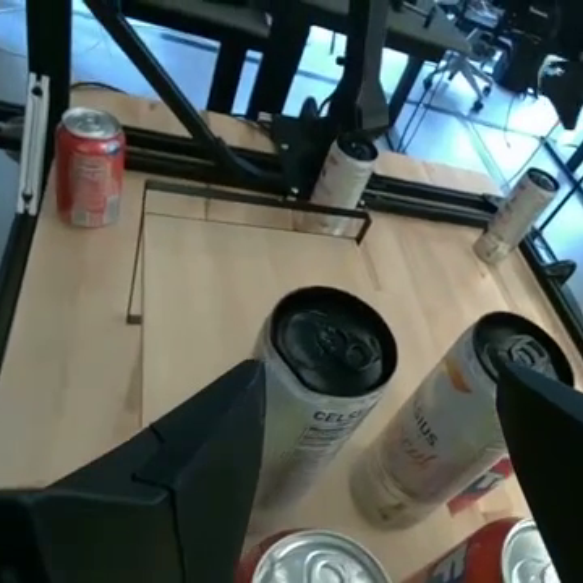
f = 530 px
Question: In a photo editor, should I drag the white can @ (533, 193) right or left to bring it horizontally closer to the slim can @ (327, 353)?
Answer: left

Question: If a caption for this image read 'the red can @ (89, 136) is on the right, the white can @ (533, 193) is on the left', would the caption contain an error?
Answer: yes

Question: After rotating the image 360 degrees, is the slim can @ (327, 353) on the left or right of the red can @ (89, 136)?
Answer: right

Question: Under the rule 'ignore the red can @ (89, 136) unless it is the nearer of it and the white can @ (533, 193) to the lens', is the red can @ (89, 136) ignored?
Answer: no

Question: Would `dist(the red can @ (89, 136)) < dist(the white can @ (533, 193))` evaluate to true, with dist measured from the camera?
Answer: yes

